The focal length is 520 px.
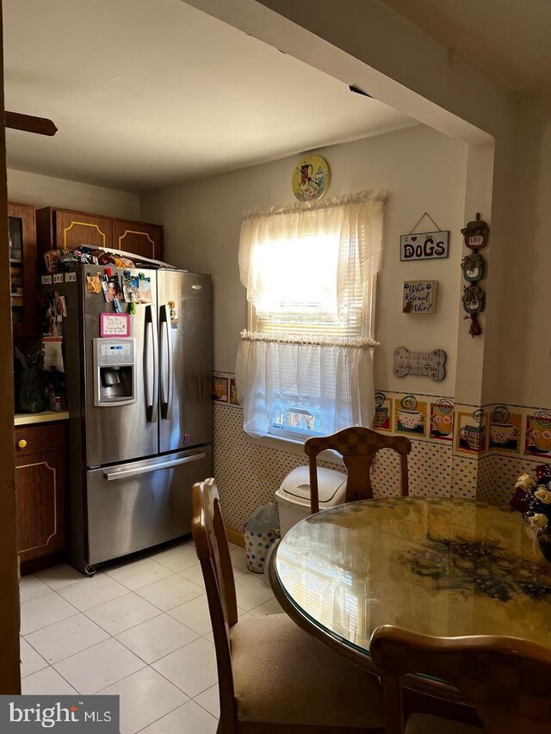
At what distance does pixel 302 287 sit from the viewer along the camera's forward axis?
3.07 meters

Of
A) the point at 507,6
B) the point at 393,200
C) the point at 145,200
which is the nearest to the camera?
the point at 507,6

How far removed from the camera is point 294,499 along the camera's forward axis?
2.79 m

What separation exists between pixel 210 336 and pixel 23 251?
1296 mm

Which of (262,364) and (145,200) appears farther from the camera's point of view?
(145,200)

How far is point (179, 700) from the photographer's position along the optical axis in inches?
82.7

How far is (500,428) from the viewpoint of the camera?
240 cm

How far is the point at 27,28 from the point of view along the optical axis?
5.73 ft

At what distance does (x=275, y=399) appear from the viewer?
325cm

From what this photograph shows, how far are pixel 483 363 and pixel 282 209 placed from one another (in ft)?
4.98

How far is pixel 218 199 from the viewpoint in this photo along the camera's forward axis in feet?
11.7

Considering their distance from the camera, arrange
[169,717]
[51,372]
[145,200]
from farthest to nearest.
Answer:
[145,200] > [51,372] > [169,717]

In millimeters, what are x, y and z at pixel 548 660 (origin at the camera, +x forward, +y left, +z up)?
(739, -386, -415)

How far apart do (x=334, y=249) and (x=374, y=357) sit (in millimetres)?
646

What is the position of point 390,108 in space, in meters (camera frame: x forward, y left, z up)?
(2.36, -0.52, 1.17)

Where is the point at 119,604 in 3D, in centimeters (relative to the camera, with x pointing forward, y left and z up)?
(279, 83, -127)

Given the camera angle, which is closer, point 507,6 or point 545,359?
point 507,6

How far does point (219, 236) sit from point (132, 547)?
2.11 m

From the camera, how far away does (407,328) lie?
8.71ft

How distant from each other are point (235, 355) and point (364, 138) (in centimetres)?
157

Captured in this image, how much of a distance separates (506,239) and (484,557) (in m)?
1.44

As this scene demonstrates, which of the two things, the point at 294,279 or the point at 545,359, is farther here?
the point at 294,279

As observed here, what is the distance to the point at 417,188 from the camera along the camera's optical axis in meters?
2.58
